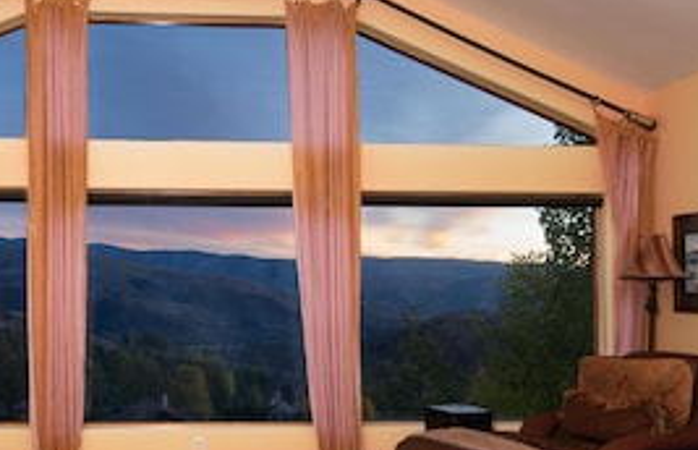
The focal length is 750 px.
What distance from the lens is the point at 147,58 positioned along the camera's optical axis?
5.37 meters

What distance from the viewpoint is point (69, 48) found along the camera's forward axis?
16.1 ft

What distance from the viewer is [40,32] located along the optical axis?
4.88 m

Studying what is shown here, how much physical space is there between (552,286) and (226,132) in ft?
8.72

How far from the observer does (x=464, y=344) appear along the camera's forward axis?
19.0 ft

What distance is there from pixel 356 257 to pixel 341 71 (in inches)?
49.1

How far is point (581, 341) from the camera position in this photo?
5.90 metres

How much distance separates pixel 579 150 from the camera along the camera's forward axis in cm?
589

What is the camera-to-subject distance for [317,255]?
5.10 metres

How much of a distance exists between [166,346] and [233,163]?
140 cm

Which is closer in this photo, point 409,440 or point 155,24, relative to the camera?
point 409,440

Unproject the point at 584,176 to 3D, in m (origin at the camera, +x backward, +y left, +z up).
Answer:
(-5.87, -1.61, 0.30)

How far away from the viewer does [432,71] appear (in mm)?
5862

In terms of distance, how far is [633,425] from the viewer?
14.4 ft

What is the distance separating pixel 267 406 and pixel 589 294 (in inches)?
98.7

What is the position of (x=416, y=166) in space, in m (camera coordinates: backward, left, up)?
(-5.58, -0.43, 0.39)

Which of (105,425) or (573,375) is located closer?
(105,425)

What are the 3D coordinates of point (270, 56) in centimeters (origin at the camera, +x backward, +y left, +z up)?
(-560, 61, 119)

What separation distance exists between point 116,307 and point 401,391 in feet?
7.17

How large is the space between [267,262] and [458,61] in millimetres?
1961
